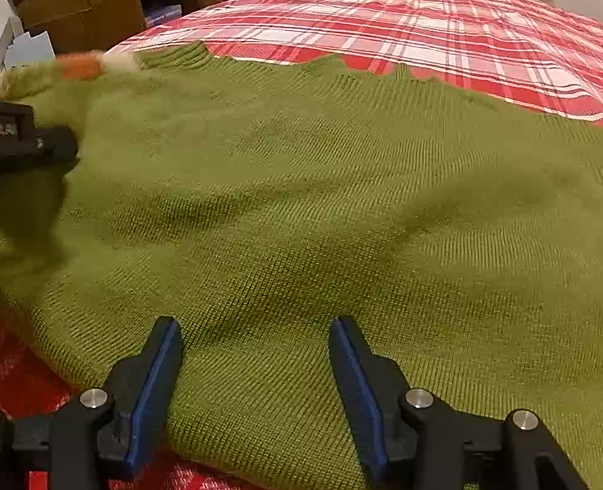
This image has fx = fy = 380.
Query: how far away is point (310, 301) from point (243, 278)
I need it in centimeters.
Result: Estimated: 2.3 cm.
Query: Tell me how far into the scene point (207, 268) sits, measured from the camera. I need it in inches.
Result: 4.8 in from the camera.
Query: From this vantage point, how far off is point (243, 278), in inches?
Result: The depth is 4.7 in.
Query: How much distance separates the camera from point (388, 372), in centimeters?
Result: The camera is 8.8 cm from point (388, 372).
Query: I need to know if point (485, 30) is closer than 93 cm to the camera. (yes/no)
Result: Yes
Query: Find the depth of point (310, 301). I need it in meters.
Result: I'd say 0.117 m.
